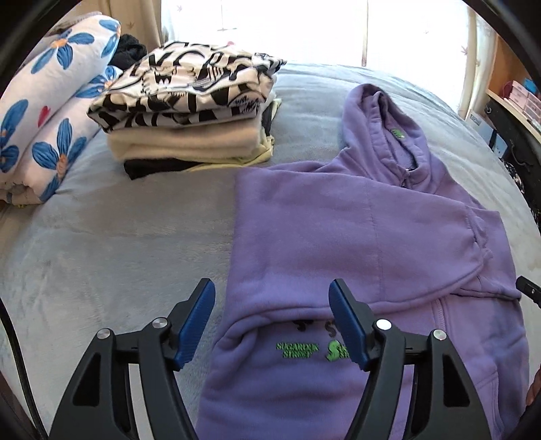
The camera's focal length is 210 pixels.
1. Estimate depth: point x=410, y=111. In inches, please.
18.0
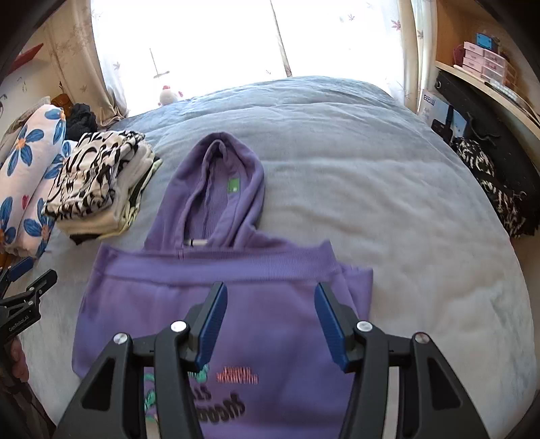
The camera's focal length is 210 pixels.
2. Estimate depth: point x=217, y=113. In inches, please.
25.6
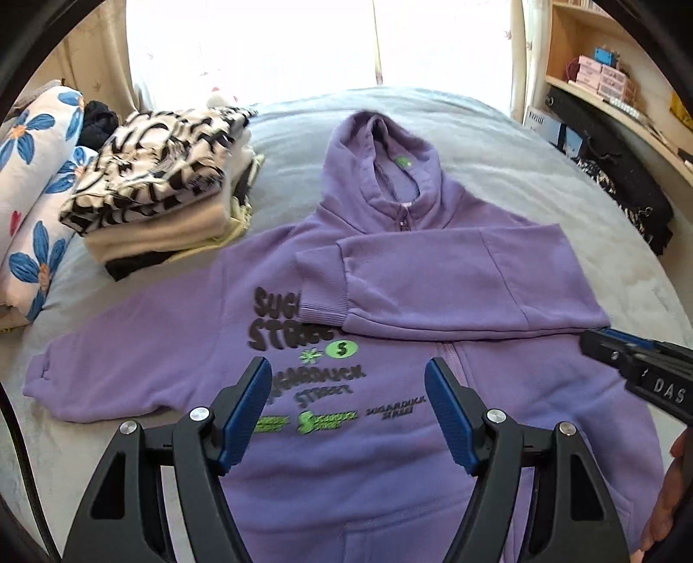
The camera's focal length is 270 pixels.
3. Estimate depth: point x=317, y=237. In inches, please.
12.2
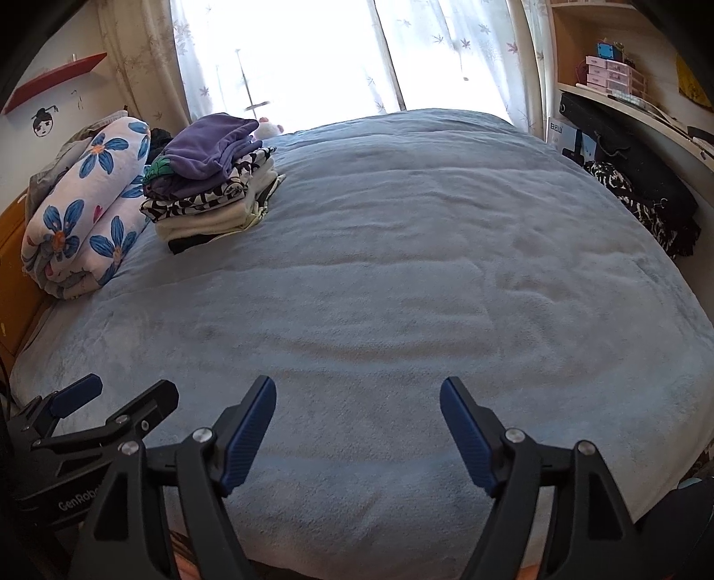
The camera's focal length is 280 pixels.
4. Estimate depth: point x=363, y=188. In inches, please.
21.9
